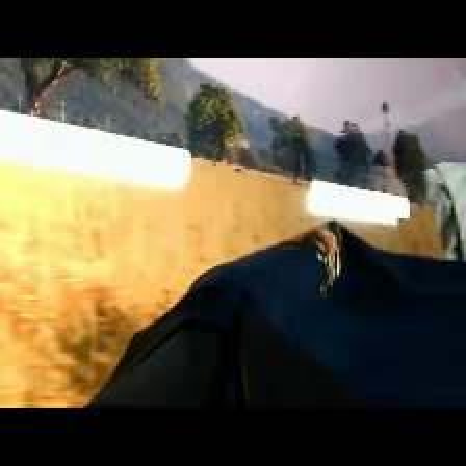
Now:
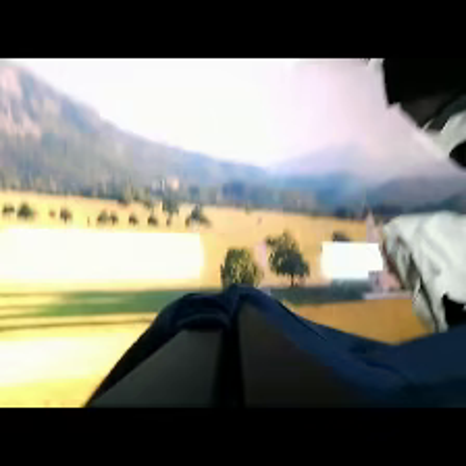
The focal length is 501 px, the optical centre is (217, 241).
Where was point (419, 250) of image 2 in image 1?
[461, 202]
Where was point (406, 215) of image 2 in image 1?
[453, 162]
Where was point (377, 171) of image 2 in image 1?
[433, 107]
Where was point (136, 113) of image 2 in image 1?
out of view
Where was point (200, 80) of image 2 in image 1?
out of view
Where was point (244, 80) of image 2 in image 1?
out of view
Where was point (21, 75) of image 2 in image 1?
out of view
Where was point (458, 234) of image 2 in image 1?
out of view
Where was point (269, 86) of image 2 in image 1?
out of view
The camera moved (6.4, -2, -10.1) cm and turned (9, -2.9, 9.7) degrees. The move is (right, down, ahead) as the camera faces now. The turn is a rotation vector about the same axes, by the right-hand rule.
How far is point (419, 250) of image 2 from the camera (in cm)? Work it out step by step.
Same point in image 1: (461, 202)
Lens distortion: small
Corrected for the turn = (461, 202) rotated by (-9, 2.9, -9.7) degrees = (488, 237)
Disparity in x = 488 − 419 = 69 px
Pixels from centre = 488 − 217 = 271 px
Depth = (focal length × move right − pixels from centre × move ahead) / disparity = (501 × 6.4 − 271 × (-10.1)) / 69 = (3206.4 − (-2737.1)) / 69 = 5943.5 / 69 = 86.1 cm
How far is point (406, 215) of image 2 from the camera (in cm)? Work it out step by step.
Same point in image 1: (453, 162)
Lens distortion: small
Corrected for the turn = (453, 162) rotated by (-9, 2.9, -9.7) degrees = (470, 199)
Disparity in x = 470 − 406 = 64 px
Pixels from centre = 470 − 217 = 253 px
Depth = (focal length × move right − pixels from centre × move ahead) / disparity = (501 × 6.4 − 253 × (-10.1)) / 64 = (3206.4 − (-2555.3)) / 64 = 5761.7 / 64 = 90.0 cm
